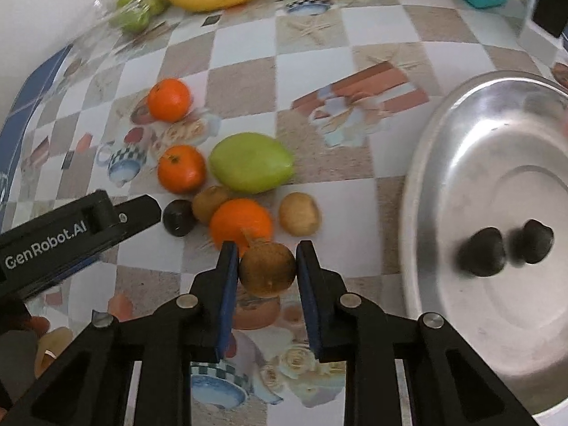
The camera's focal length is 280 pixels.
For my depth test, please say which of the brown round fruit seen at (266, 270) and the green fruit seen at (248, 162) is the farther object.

The green fruit

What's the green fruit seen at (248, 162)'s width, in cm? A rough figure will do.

Approx. 5 centimeters

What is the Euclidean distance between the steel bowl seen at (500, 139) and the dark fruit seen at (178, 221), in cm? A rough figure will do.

Approx. 24 centimeters

